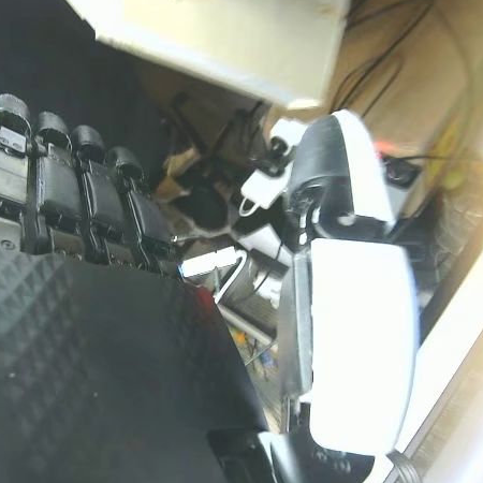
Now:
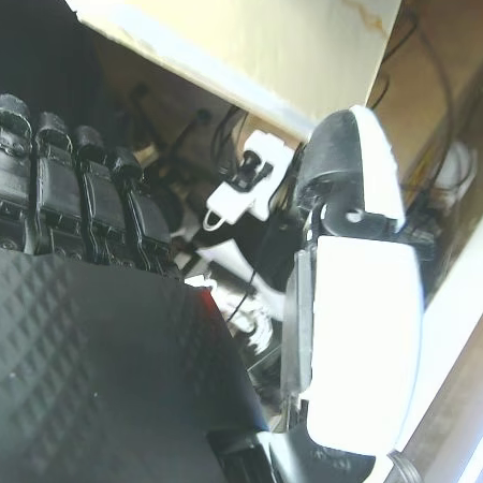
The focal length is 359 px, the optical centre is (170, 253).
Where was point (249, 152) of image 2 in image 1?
[275, 139]
